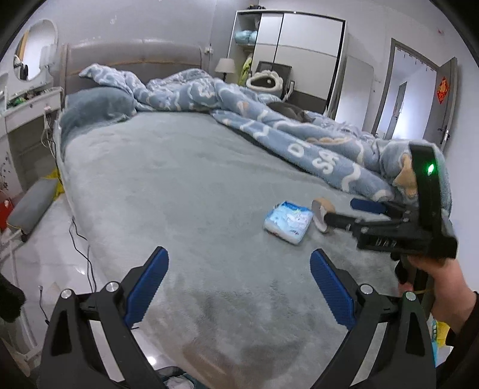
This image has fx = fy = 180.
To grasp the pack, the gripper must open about 5.9cm.
